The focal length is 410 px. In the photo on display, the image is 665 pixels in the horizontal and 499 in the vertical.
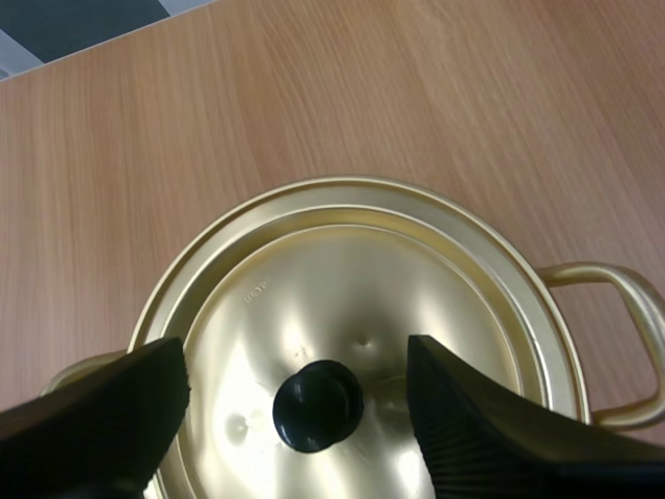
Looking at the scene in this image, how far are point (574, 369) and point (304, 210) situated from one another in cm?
11.3

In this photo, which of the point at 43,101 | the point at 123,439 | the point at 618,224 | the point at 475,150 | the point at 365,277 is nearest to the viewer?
the point at 123,439

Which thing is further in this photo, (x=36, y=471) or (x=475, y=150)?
(x=475, y=150)

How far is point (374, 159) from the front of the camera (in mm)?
249

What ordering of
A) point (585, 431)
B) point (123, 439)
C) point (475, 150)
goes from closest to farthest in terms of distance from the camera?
point (585, 431)
point (123, 439)
point (475, 150)

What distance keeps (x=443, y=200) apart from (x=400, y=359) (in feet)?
0.208

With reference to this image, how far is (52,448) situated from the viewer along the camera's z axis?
67mm

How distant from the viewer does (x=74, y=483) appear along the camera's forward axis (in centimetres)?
7.2

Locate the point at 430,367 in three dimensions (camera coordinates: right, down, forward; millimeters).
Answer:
(22, 28, 96)

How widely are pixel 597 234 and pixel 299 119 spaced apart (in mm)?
187

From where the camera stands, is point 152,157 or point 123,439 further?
point 152,157

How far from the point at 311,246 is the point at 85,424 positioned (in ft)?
0.342

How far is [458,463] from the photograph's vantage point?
8.0cm

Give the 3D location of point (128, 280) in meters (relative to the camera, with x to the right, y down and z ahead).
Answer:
(-0.135, 0.020, 0.256)

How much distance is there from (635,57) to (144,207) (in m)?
0.314

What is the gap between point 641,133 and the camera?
221mm

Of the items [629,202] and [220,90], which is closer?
[629,202]

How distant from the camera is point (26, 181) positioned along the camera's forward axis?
0.291 metres

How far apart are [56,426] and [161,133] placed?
0.824ft

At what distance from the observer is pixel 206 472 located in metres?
0.158

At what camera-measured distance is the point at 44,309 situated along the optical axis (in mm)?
263

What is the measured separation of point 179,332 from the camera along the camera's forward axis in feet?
0.538

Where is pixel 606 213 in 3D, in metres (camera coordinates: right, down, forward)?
(0.142, -0.019, 0.214)
